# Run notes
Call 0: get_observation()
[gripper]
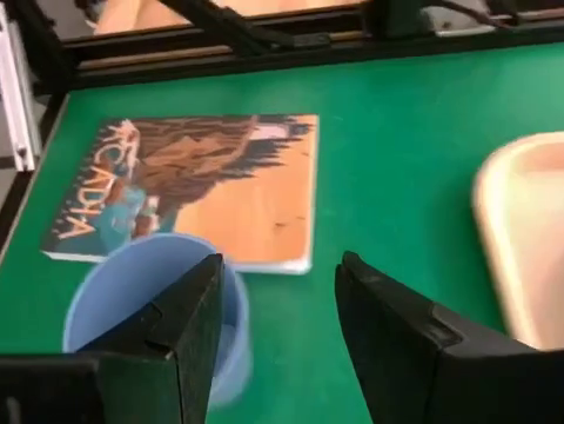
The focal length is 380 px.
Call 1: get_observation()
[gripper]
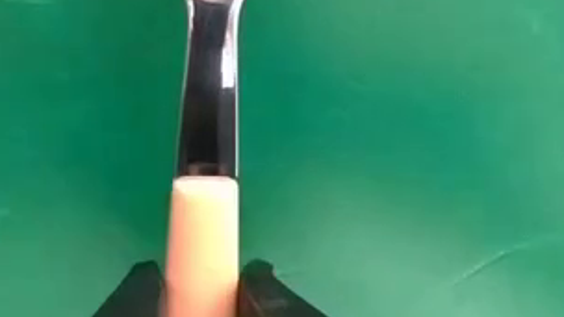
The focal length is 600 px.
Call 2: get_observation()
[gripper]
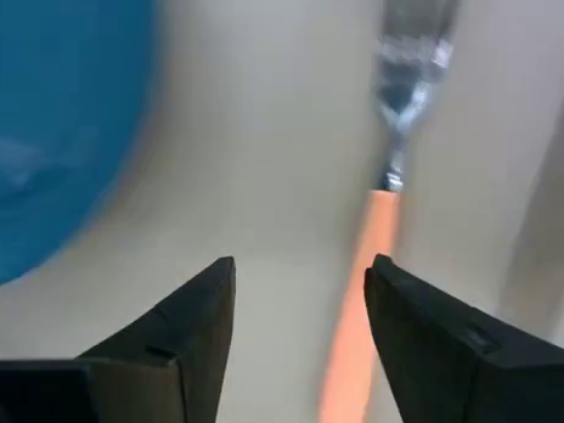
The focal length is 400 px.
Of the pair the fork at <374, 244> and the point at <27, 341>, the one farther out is the point at <27, 341>.
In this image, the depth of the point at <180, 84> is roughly 7.4 inches.
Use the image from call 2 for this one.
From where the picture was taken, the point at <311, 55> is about 6.8 inches away.
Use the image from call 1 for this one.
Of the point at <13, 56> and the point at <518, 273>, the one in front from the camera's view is the point at <13, 56>.
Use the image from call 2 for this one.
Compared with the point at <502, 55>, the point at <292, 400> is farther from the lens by 1.5 inches.
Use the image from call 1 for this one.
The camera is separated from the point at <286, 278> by 5.2 inches.
